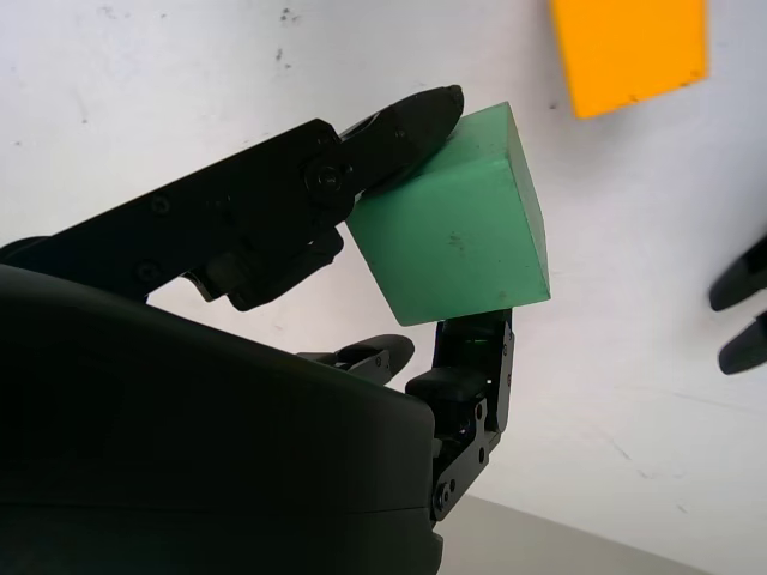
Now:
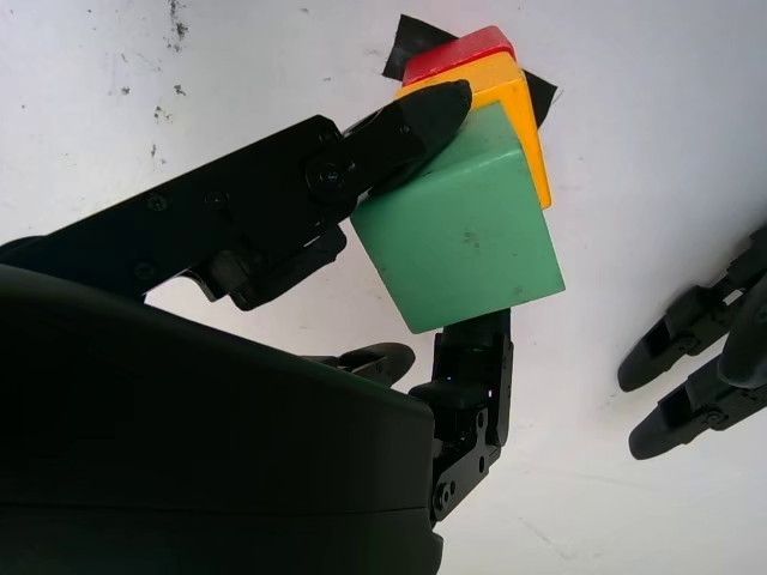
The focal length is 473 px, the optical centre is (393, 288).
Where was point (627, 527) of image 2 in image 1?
[711, 448]
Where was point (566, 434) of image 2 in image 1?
[653, 351]
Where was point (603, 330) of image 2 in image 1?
[700, 240]
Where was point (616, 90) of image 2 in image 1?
out of view
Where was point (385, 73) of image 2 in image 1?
out of view
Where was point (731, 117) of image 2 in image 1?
out of view
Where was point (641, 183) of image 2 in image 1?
out of view
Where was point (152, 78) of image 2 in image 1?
out of view
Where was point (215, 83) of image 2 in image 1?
out of view
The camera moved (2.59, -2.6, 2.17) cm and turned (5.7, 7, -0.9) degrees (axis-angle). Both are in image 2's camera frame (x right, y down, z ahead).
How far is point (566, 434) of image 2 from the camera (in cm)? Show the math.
Match in image 1: (653, 351)
Lens distortion: small
Without the rotation = (653, 351) rotated by (-5.7, -7, 0.9) degrees = (585, 398)
Parallax in y = 398 - 434 = -36 px
Pixels from centre = 398 - 288 = 110 px
Depth = (focal length * move down - pixels from centre * move ahead) / parallax = (473 * (-2.6) - 110 * 2.17) / (-36) = (-1229.8 - 238.7) / (-36) = -1468.5 / (-36) = 40.8 cm
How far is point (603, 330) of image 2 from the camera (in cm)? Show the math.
Match in image 1: (700, 240)
Lens distortion: small
Without the rotation = (700, 240) rotated by (-5.7, -7, 0.9) degrees = (623, 293)
Parallax in y = 293 - 330 = -37 px
Pixels from centre = 293 - 288 = 5 px
Depth = (focal length * move down - pixels from centre * move ahead) / parallax = (473 * (-2.6) - 5 * 2.17) / (-37) = (-1229.8 - 10.85) / (-37) = -1240.65 / (-37) = 33.5 cm
